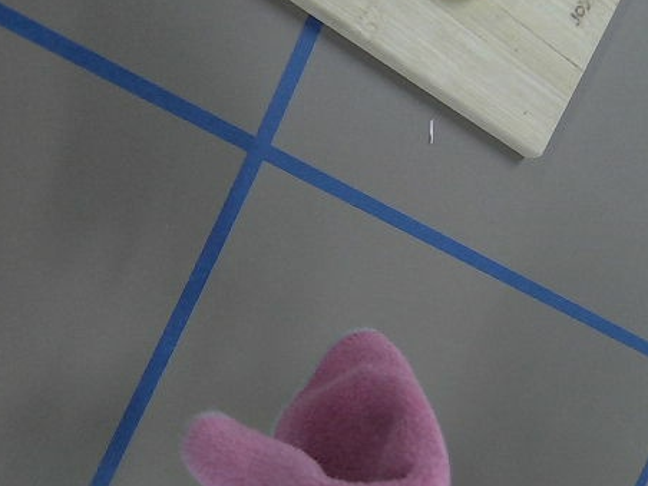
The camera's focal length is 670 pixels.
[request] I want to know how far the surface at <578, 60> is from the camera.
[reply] about 437 millimetres
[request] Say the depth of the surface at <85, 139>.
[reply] about 366 millimetres
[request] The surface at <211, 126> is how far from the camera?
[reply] about 385 millimetres
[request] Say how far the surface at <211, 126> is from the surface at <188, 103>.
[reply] about 17 millimetres
